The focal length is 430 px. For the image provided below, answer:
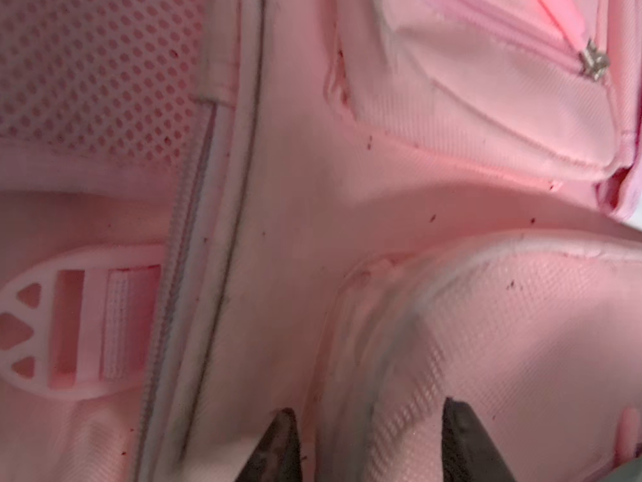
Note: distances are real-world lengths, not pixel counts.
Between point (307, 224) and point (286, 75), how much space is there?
2.9cm

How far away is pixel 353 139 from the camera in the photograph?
0.096m

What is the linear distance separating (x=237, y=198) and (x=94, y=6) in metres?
0.042

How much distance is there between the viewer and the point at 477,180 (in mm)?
117

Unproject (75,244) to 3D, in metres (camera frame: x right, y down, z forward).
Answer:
(-0.047, 0.000, 0.090)

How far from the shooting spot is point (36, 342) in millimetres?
86

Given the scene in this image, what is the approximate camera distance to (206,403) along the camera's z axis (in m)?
0.088

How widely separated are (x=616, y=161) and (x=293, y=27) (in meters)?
0.142

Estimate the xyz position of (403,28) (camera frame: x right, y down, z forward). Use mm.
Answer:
(18, -44, 89)

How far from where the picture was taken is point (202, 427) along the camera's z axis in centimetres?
8.9

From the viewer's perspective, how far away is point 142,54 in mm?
87

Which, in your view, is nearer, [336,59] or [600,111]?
[336,59]

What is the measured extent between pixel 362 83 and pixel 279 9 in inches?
0.87

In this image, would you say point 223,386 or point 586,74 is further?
point 586,74

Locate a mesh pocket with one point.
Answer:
[525, 347]

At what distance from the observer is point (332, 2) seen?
86 millimetres

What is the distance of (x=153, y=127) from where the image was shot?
9.1 cm

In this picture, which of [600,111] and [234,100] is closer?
[234,100]
